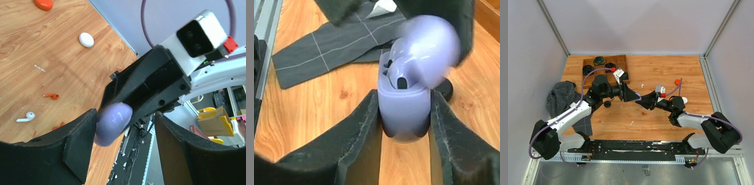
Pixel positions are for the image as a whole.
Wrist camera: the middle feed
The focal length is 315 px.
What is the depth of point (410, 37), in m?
0.117
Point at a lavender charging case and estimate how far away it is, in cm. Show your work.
Location: (403, 99)
Opposite edges: (378, 97), (430, 97)
Span in the image = 430 − 378 = 52 px
True span ≈ 1.9 cm
Depth = focal length × true span / span in the image = 315 × 1.9 / 52 = 11.5 cm
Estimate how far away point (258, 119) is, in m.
0.419
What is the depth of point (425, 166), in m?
0.351
